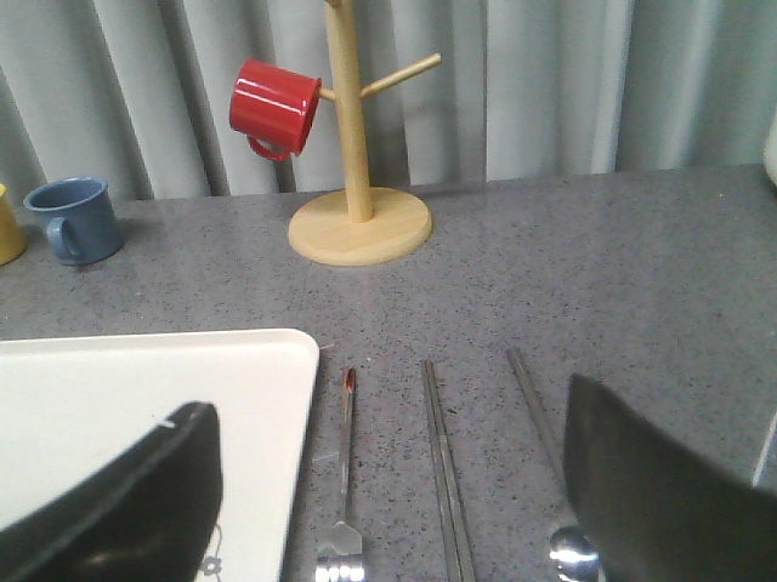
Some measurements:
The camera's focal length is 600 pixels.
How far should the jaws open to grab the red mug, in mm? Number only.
71
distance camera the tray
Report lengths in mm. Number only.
430
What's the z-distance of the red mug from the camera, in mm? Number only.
514
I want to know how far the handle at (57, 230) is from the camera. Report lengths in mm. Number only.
555
